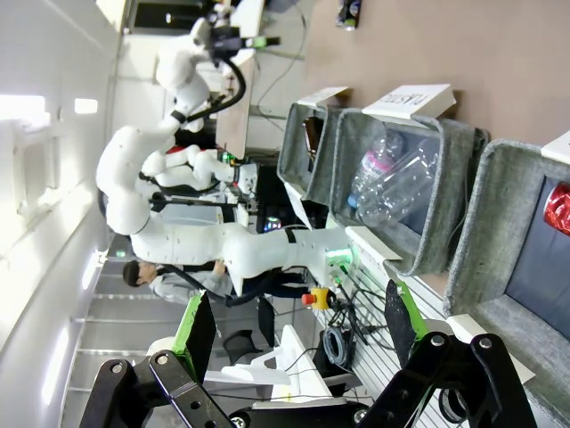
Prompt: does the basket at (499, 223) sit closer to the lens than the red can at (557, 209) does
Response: No

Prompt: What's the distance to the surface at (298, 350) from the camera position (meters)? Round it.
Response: Around 1.09 m

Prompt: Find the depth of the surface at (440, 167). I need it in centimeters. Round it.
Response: Around 36 cm

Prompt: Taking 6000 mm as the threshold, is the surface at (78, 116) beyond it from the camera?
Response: No

